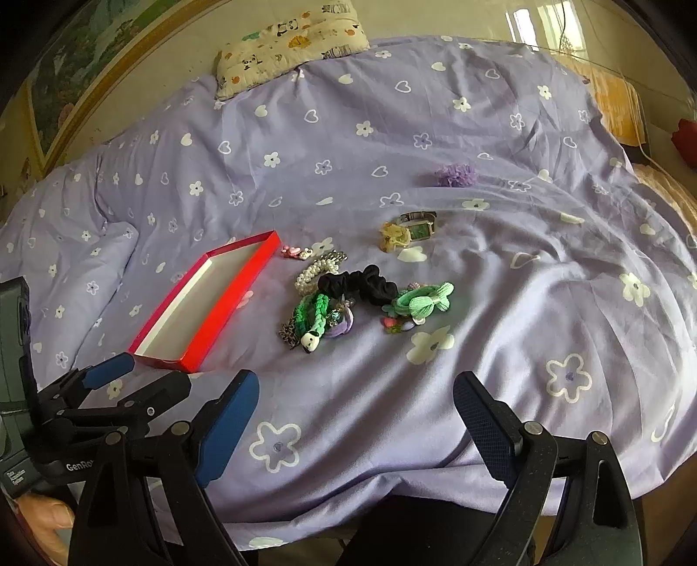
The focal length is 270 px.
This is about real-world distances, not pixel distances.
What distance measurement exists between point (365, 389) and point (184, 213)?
0.731 metres

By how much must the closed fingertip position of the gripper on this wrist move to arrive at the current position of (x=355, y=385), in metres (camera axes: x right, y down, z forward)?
(0.000, 0.030, 0.070)

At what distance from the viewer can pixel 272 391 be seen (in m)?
0.201

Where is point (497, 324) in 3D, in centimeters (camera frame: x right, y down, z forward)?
(11.1, 2.0, 18.7)

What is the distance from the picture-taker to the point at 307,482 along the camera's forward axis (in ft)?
0.500

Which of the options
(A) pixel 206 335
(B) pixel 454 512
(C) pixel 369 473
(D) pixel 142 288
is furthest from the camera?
(D) pixel 142 288

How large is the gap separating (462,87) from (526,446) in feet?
2.313

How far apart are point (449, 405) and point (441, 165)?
499 millimetres

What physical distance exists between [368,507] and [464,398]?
0.110m

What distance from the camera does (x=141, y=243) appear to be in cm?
68.8

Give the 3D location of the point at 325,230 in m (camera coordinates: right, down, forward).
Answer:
(-0.048, -0.113, 0.432)

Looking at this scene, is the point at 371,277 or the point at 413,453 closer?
the point at 413,453

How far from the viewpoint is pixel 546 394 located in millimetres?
150

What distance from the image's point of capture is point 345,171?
57.2 cm

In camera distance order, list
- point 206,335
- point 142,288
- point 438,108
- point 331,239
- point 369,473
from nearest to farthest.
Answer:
point 369,473, point 206,335, point 331,239, point 438,108, point 142,288

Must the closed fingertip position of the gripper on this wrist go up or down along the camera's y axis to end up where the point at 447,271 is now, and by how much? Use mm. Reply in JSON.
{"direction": "up", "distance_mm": 66}

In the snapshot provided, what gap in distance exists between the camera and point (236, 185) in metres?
0.618

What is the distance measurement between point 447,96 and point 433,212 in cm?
37.4

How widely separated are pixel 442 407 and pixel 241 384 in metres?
0.127

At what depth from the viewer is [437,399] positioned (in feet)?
0.541

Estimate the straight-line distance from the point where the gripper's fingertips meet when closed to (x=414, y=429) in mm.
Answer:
65

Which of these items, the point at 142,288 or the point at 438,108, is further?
the point at 142,288

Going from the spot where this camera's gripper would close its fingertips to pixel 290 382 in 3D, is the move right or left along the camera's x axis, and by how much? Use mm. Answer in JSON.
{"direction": "left", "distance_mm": 53}

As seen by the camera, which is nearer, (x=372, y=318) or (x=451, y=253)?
(x=372, y=318)

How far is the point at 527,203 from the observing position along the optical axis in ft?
1.065

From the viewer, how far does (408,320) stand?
0.781 ft

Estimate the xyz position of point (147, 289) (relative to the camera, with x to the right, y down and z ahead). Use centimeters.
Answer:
(-51.8, -2.2, 52.7)
